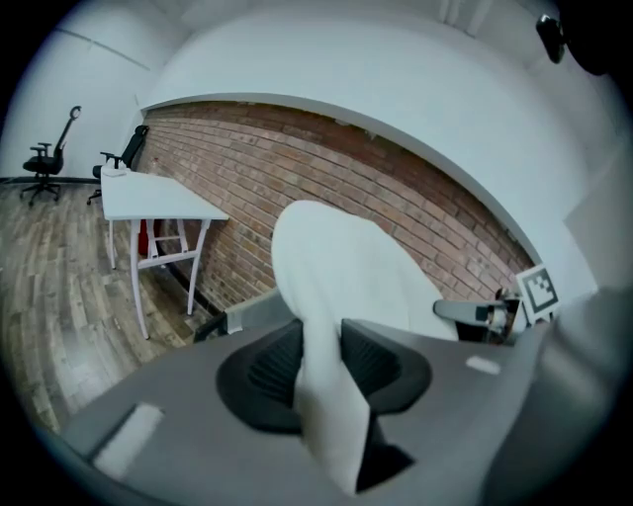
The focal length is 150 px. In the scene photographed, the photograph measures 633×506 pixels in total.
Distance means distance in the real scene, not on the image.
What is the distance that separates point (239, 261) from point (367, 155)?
34.35 inches

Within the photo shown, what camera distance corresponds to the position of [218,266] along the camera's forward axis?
34.02 inches

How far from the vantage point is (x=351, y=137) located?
1.954 ft

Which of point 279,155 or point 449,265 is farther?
point 279,155

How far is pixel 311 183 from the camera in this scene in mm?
669

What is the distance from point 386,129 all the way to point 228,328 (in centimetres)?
94.3

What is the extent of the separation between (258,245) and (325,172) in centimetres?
50.7

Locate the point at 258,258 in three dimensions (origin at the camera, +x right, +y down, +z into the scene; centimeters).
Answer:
(-32.1, 5.0, 78.4)

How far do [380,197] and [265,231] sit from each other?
1.914 feet

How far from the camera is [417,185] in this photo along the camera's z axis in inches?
22.18

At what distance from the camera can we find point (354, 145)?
0.599 m

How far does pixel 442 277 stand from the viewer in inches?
23.23

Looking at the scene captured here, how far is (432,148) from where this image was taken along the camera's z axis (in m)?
0.414

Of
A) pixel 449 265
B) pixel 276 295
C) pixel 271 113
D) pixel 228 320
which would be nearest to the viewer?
pixel 228 320

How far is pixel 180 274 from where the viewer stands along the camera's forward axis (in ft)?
3.205

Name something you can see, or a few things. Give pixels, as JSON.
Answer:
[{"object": "white fabric", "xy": [331, 326]}]

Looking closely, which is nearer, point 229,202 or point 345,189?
point 345,189

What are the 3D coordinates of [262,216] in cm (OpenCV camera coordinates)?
(-28.6, -17.0, 74.6)
